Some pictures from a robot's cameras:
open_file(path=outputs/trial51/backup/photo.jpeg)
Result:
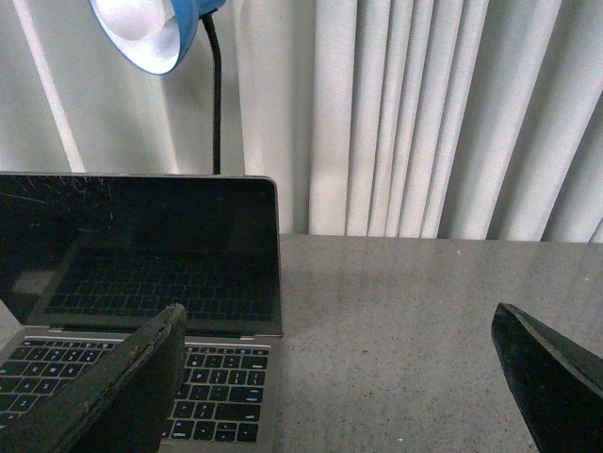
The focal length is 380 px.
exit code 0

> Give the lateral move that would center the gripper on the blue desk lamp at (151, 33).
Roughly 0.151 metres to the left.
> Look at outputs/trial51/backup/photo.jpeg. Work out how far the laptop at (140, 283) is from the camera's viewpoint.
It's roughly 0.376 metres from the lens.
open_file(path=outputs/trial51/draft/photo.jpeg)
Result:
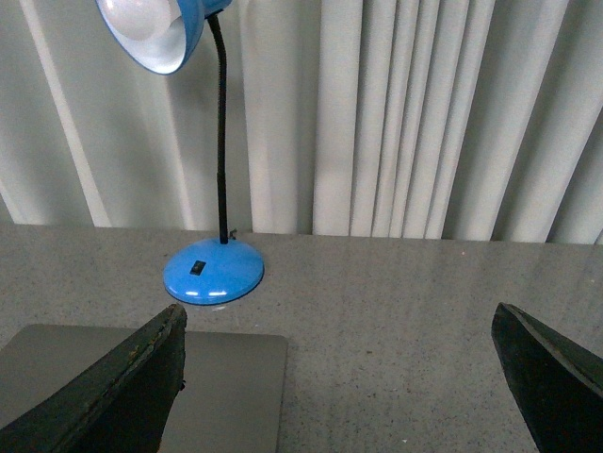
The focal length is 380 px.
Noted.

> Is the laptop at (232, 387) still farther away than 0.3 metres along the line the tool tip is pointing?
nope
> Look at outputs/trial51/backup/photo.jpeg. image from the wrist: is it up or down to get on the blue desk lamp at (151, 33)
Head up to aim at the blue desk lamp at (151, 33).
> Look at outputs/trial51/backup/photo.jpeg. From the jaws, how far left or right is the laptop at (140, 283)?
0.171 metres to the left.
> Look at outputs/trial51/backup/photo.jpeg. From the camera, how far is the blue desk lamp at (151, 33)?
0.351 metres from the camera.
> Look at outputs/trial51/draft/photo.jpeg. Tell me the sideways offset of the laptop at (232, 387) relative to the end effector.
Should be 0.077 metres to the left.
